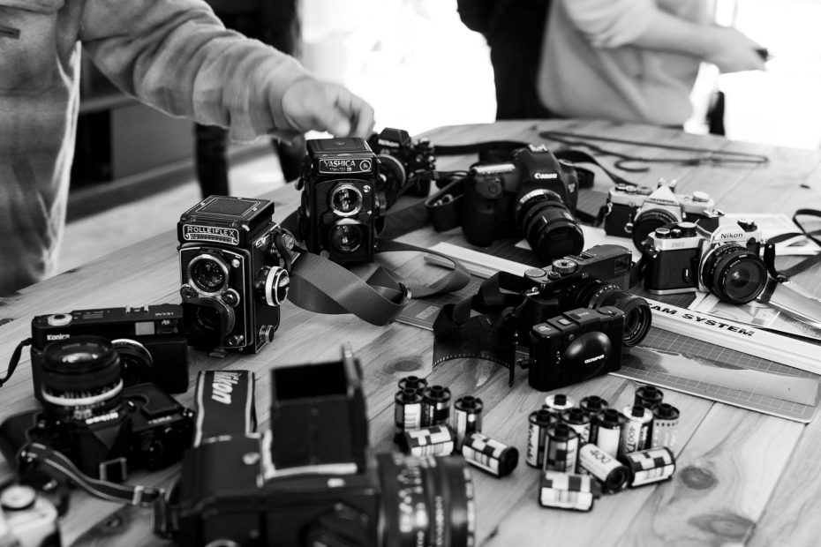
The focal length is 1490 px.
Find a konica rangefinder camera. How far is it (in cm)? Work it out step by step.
Pixel: (128, 337)
Endpoints: (33, 332), (186, 349)
Size in the image = sqrt((186 - 33)^2 + (349 - 332)^2) = 154 px
Real size: about 12.8 cm
Depth = focal length * real size / size in the image = 1490 * 12.8 / 154 = 123.8 cm
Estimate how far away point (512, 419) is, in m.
1.240
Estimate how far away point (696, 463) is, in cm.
118.0
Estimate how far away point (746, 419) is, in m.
1.252
